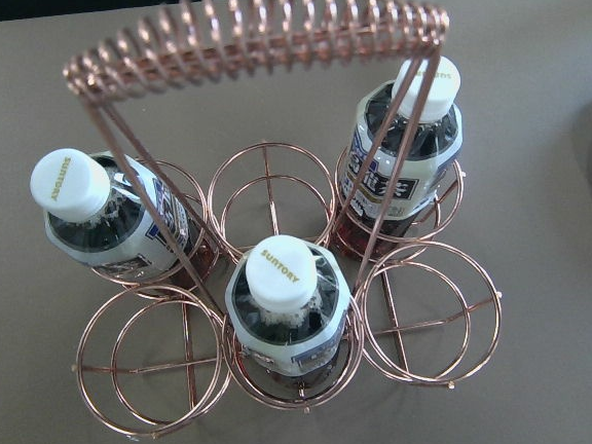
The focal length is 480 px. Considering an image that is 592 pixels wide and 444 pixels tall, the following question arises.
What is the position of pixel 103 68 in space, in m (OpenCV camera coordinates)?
(-0.052, -0.042, 0.129)

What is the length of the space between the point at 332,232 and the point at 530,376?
0.21m

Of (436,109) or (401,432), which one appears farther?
(401,432)

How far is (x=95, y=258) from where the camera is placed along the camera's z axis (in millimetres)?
265

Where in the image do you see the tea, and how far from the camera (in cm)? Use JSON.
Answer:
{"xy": [285, 306], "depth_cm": 23.0}

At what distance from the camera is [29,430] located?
0.38 m

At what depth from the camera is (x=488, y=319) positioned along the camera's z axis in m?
0.41

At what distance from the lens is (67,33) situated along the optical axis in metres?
0.50

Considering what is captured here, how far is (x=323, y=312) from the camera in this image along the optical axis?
0.825 feet

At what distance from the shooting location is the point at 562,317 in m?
0.42

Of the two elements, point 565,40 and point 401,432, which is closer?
point 401,432

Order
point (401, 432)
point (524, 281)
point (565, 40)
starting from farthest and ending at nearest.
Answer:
1. point (565, 40)
2. point (524, 281)
3. point (401, 432)

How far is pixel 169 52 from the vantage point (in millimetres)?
128

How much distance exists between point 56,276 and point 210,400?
0.17 m

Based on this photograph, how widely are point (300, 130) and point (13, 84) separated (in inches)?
11.37

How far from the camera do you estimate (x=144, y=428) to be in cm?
37.9

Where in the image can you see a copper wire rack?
(276, 30)

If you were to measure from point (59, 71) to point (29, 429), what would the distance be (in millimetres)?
334

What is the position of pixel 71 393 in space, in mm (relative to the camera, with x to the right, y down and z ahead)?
(-181, 138, 386)
